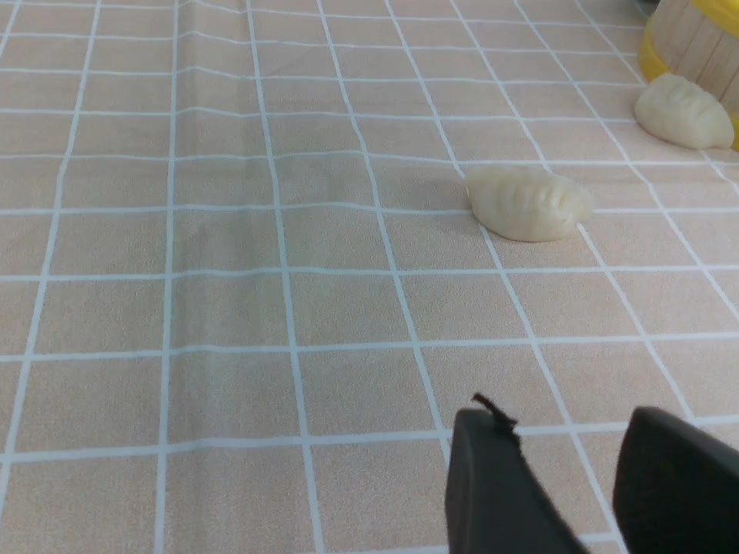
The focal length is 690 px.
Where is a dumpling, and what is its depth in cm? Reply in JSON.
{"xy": [530, 205], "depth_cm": 33.3}
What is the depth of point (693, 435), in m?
0.102
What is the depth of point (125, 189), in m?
0.319
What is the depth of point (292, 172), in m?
0.339
